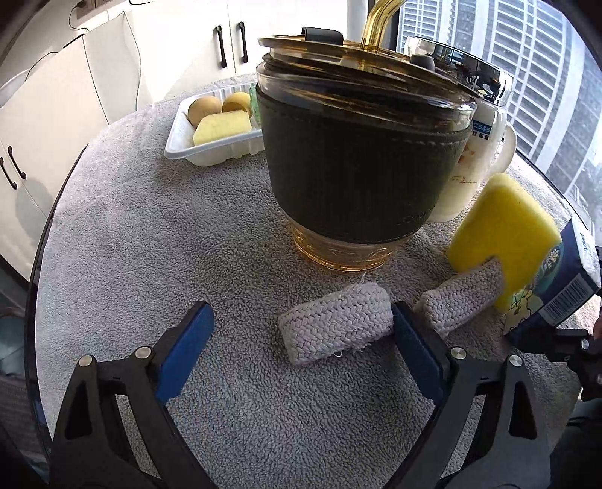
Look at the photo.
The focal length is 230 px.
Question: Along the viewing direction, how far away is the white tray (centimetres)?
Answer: 16.3

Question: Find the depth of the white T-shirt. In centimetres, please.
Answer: Not in frame.

